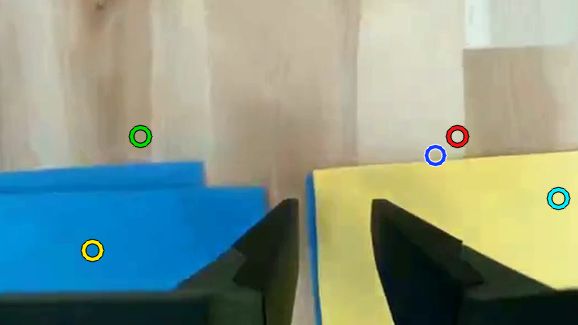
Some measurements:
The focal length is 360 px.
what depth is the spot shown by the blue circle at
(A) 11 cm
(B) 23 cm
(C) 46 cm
A
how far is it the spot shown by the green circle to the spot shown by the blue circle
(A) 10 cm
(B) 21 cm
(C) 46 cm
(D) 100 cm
A
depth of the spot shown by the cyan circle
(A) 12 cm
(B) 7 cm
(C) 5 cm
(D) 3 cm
A
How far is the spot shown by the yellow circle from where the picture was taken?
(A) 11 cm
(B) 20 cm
A
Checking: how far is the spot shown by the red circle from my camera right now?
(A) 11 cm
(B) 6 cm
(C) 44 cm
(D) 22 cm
A
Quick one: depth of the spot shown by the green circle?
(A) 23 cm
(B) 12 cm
B
